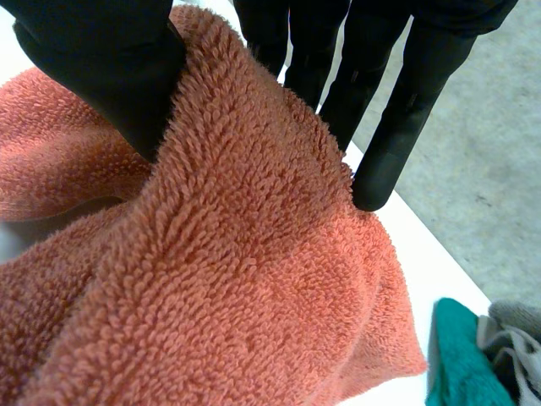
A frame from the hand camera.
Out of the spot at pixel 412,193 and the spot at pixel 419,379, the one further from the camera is the spot at pixel 412,193.
